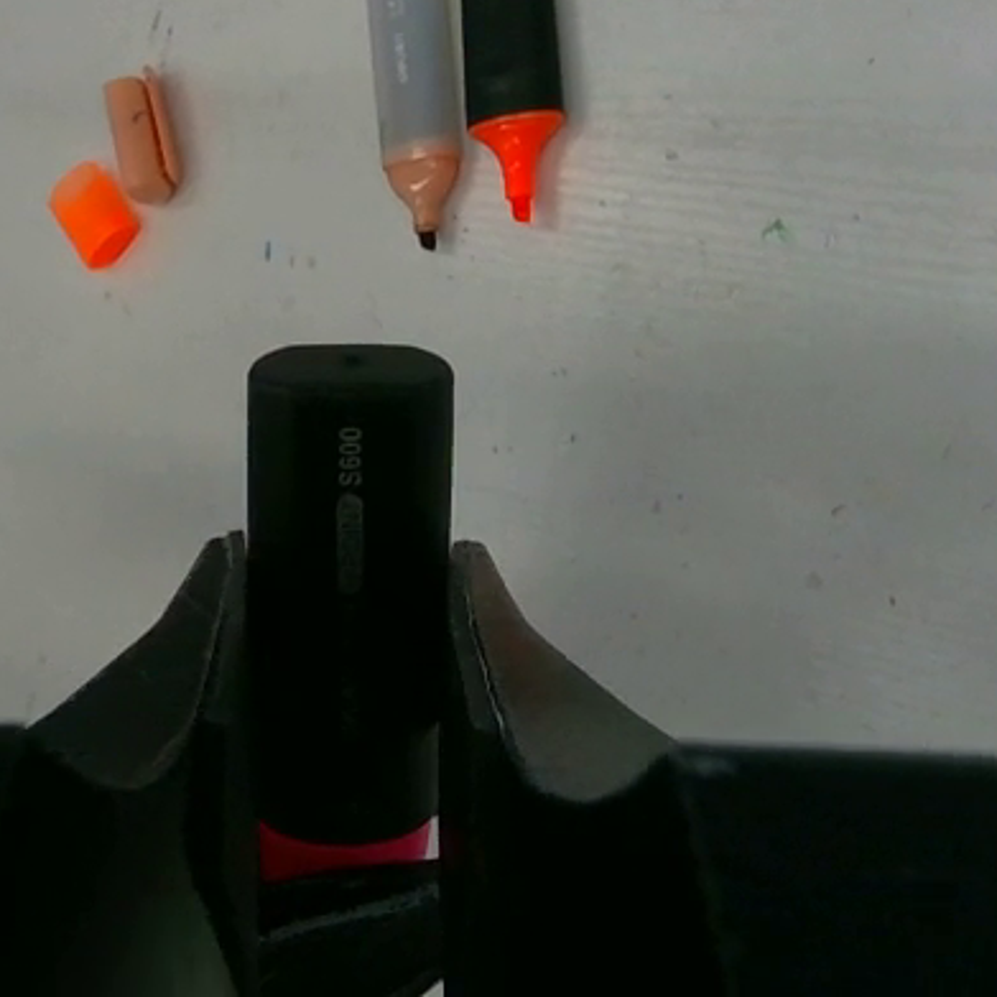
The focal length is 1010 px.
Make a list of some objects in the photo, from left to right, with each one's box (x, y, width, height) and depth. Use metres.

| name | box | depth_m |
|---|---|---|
| orange pen cap | [48, 163, 92, 107] | 0.356 |
| tan pen cap | [105, 69, 79, 135] | 0.334 |

